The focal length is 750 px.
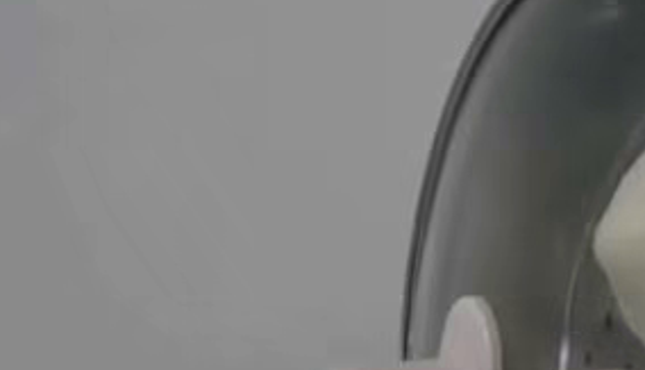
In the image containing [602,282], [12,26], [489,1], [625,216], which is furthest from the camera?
[489,1]

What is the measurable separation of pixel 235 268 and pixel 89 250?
0.098 metres

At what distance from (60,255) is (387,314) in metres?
0.225

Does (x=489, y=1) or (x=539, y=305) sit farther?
(x=489, y=1)

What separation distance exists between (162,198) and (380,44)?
0.581 ft

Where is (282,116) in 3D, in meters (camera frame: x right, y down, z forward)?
(-0.028, -0.044, 0.508)

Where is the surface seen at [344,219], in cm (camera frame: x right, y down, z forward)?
(1.4, 2.4, 51.0)

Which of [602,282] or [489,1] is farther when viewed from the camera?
[489,1]

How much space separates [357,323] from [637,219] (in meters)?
0.326

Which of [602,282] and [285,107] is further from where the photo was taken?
[285,107]

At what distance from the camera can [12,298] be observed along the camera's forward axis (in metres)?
0.481

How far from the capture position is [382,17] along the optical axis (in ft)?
1.691

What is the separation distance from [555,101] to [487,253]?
2.76 inches

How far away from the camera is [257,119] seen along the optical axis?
506 millimetres

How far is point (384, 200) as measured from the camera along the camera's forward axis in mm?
512

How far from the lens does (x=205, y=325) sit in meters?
0.497

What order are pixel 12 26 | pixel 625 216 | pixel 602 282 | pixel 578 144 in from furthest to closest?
1. pixel 12 26
2. pixel 602 282
3. pixel 578 144
4. pixel 625 216

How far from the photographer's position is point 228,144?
503 millimetres

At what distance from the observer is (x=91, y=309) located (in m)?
0.488

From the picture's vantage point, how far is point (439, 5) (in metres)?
0.520

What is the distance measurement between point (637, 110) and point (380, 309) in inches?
10.88

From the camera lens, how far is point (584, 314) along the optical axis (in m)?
0.313

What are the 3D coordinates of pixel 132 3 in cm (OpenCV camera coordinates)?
(-12.5, -11.7, 49.7)
